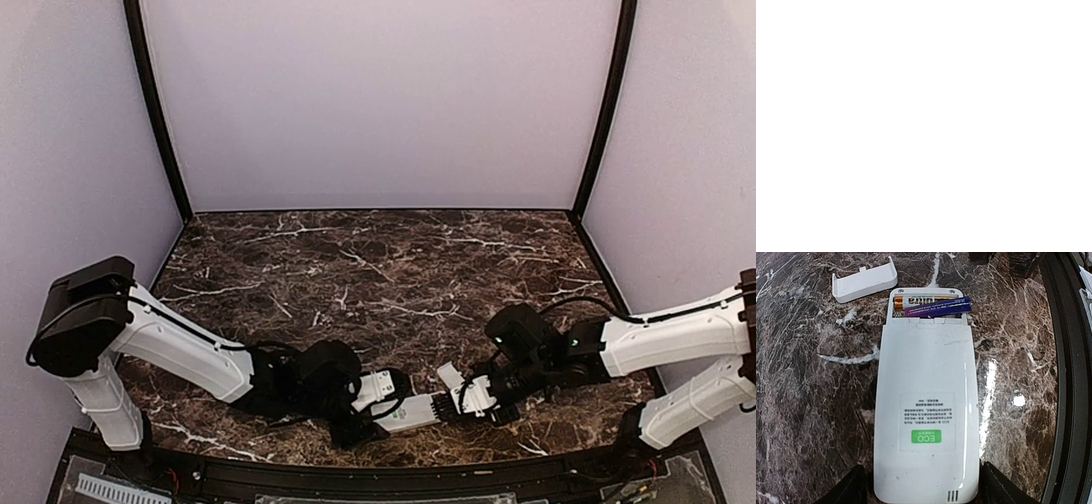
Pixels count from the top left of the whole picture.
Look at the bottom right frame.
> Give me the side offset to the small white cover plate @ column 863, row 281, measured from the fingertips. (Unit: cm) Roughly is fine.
Left 5 centimeters
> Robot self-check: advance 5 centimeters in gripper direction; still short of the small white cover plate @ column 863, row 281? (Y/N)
Y
